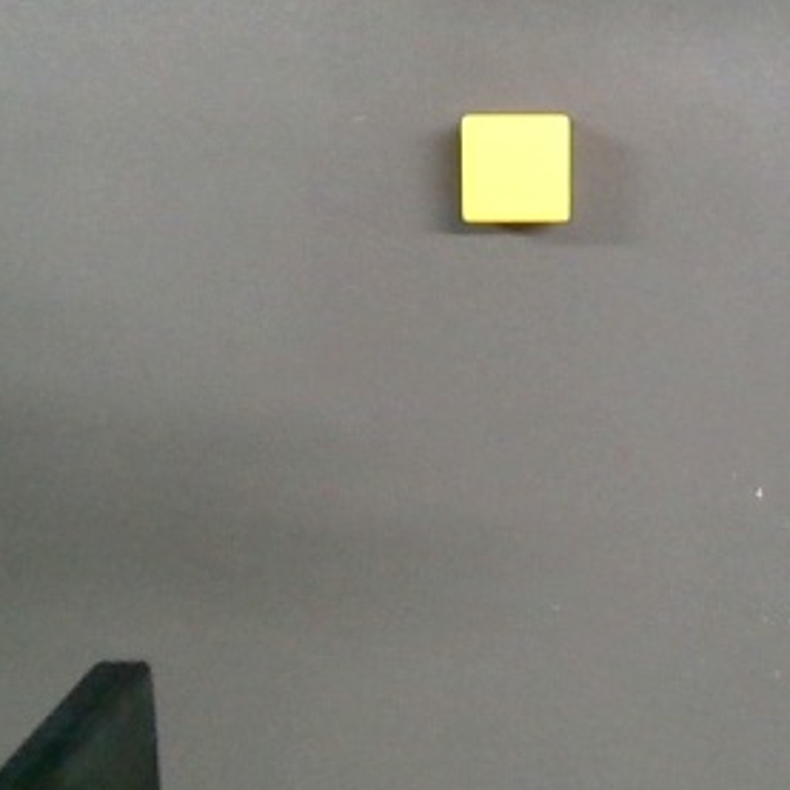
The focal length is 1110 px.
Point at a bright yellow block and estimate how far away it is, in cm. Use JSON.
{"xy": [511, 155], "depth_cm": 51.9}
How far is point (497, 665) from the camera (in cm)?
60.6
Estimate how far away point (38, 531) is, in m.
0.597
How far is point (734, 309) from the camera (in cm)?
57.6
